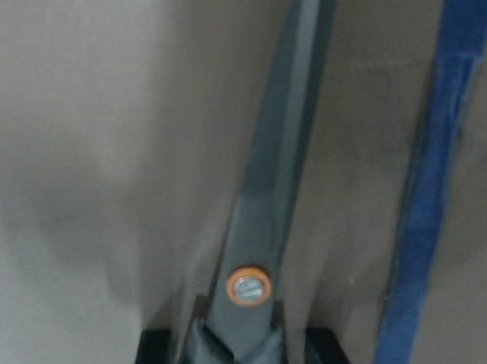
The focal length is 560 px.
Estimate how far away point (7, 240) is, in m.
0.140
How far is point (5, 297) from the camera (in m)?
0.148
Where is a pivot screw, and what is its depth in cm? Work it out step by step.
Location: (250, 289)
Edge pixels: (226, 289), (269, 285)
Apparent size = √((269 - 226)² + (289 - 285)²) = 43 px
Actual size ≈ 1.0 cm
Depth = focal length × actual size / apparent size = 560 × 1.0 / 43 = 13.0 cm
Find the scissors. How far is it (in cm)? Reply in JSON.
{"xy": [278, 149], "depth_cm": 12.3}
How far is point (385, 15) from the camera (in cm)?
11.3
